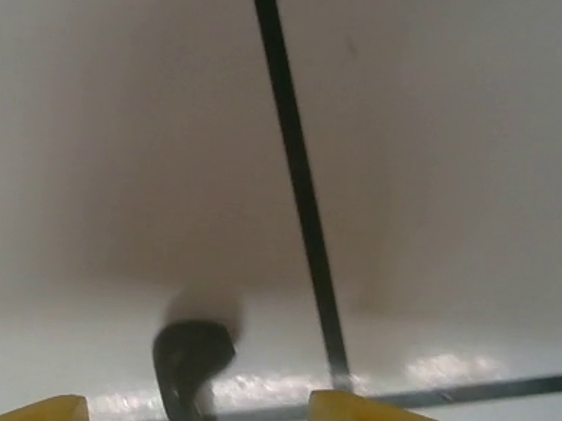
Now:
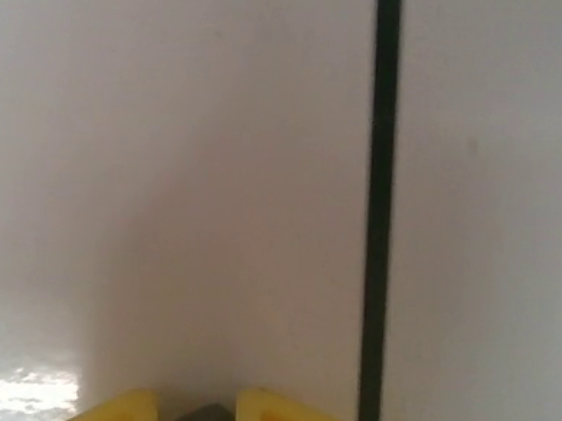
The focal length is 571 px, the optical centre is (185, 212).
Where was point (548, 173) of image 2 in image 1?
[421, 55]
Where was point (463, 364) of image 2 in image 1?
[391, 232]
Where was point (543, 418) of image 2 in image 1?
[473, 266]
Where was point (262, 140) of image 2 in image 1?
[183, 82]
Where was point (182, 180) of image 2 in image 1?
[130, 128]
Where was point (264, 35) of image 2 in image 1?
[164, 0]
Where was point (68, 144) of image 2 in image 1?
[42, 119]
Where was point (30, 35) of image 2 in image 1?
out of view
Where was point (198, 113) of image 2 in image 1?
[129, 73]
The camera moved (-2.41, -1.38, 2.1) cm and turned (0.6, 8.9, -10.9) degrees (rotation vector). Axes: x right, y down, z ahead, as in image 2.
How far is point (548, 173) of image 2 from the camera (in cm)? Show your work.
Match in image 1: (421, 55)
Lens distortion: small
Without the rotation = (421, 55) rotated by (-0.6, -8.9, 10.9) degrees = (346, 106)
Shift in x = 346 − 548 = -202 px
Pixels from centre = 346 − 185 = 161 px
Depth = (focal length × move right − pixels from centre × move ahead) ÷ shift = (571 × (-2.41) − 161 × 2.1) ÷ (-202) = (-1376.11 − 338.1) ÷ (-202) = -1714.21 ÷ (-202) = 8.5 cm
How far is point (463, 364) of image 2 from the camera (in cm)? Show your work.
Match in image 1: (391, 232)
Lens distortion: small
Without the rotation = (391, 232) rotated by (-0.6, -8.9, 10.9) degrees = (288, 266)
Shift in x = 288 − 463 = -175 px
Pixels from centre = 288 − 185 = 103 px
Depth = (focal length × move right − pixels from centre × move ahead) ÷ shift = (571 × (-2.41) − 103 × 2.1) ÷ (-175) = (-1376.11 − 216.3) ÷ (-175) = -1592.41 ÷ (-175) = 9.1 cm
